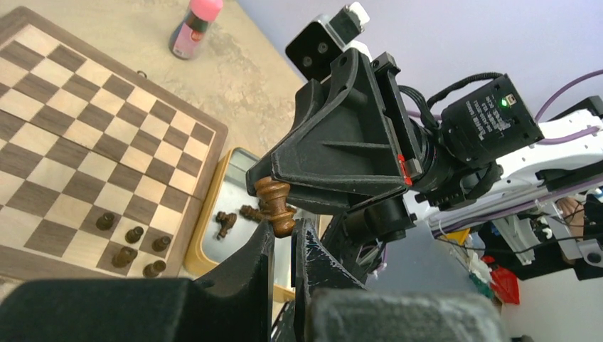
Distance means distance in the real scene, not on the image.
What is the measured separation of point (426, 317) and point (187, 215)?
1.310ft

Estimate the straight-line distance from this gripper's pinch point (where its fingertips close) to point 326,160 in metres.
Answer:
0.038

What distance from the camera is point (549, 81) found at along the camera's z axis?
595mm

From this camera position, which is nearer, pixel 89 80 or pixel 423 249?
pixel 89 80

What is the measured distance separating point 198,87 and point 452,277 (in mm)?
784

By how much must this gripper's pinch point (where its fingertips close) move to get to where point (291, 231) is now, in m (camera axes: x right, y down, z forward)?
(0.002, -0.001, -0.021)

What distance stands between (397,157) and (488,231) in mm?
1229

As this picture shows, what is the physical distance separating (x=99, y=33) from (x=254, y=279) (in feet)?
1.721

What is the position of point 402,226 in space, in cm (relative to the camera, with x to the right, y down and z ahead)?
(15.8, 8.6, 49.7)

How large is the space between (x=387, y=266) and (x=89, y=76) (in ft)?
2.018

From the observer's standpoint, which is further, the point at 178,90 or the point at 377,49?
the point at 377,49

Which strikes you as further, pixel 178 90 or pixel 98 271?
pixel 178 90

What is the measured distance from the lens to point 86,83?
1.239ft

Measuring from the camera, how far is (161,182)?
38.7cm

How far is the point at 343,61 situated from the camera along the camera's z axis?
0.208 metres

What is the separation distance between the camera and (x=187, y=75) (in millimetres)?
522

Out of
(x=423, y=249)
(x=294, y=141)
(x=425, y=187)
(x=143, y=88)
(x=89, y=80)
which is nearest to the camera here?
(x=294, y=141)

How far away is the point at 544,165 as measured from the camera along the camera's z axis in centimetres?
35.1

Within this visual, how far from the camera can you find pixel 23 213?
287 millimetres

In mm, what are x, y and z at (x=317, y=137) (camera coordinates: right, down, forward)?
(6, -19, 162)

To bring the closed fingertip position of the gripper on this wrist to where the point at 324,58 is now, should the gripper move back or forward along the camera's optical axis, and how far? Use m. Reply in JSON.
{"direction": "forward", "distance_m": 0.099}

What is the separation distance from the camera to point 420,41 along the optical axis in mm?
650

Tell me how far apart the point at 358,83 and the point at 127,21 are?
1.545ft

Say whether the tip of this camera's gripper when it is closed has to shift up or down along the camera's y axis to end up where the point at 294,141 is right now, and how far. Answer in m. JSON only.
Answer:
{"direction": "up", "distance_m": 0.041}

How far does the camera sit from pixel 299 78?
0.758 m

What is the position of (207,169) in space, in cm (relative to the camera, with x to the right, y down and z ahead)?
(-14.2, -0.6, 44.0)

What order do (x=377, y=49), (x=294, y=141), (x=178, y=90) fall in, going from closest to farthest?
(x=294, y=141)
(x=178, y=90)
(x=377, y=49)
